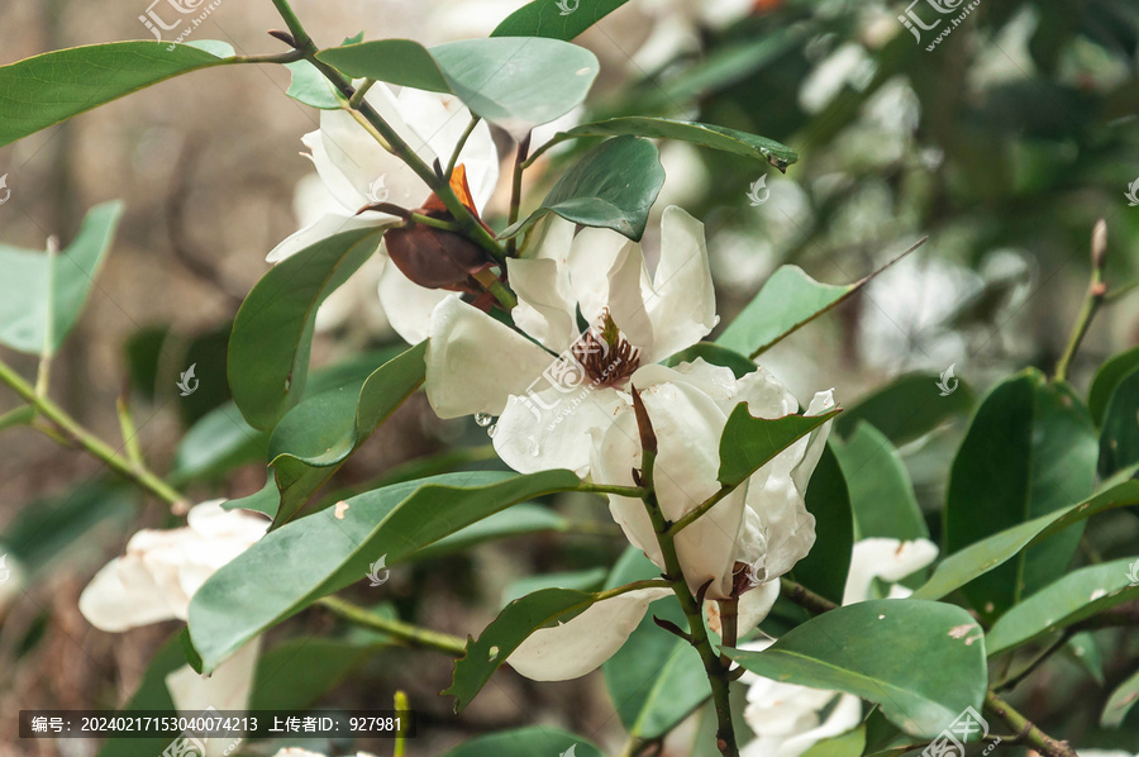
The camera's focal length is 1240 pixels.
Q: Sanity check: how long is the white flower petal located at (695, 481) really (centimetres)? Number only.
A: 4.7
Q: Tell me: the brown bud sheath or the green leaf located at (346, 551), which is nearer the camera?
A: green leaf
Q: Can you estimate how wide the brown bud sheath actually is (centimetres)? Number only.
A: 2.1
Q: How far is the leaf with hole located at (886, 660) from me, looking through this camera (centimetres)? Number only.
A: 25.7
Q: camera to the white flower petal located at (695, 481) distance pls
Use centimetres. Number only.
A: 26.2
